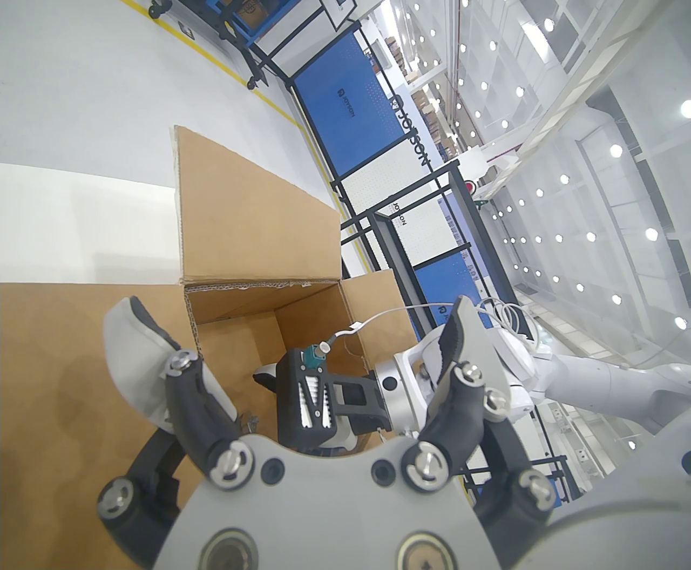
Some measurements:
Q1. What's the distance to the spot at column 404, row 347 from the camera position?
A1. 479 millimeters

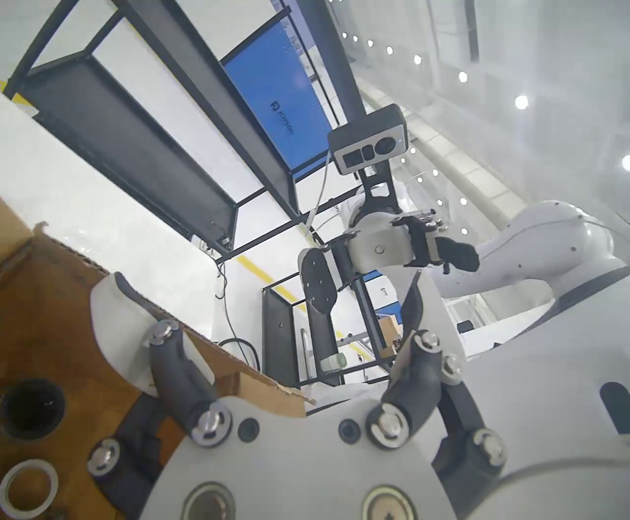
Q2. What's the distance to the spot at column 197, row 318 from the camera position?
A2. 473 millimeters

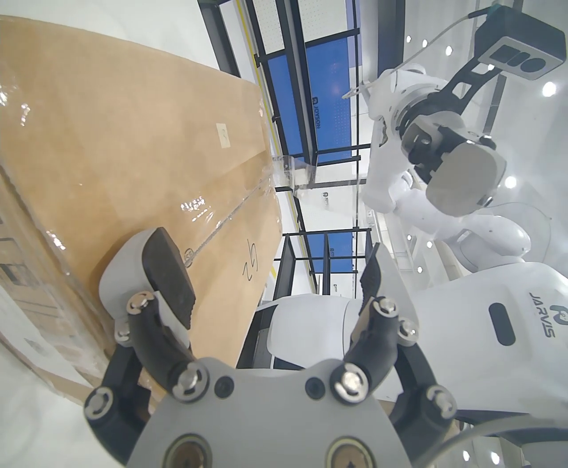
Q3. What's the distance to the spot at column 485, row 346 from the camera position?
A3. 303 millimeters

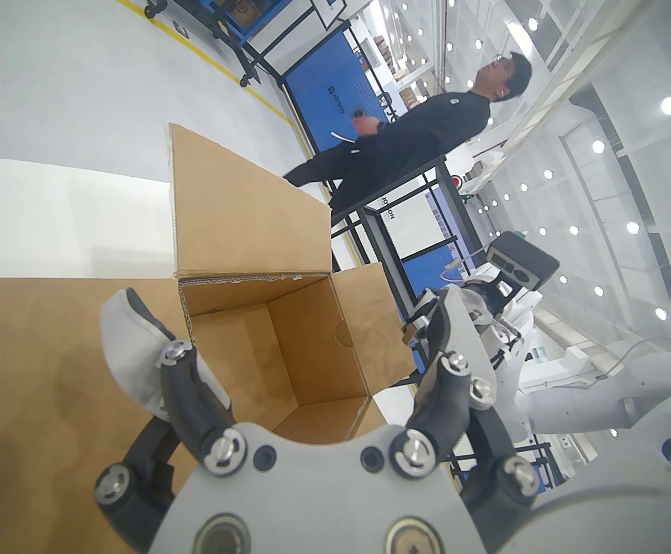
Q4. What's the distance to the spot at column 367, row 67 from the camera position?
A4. 2954 millimeters

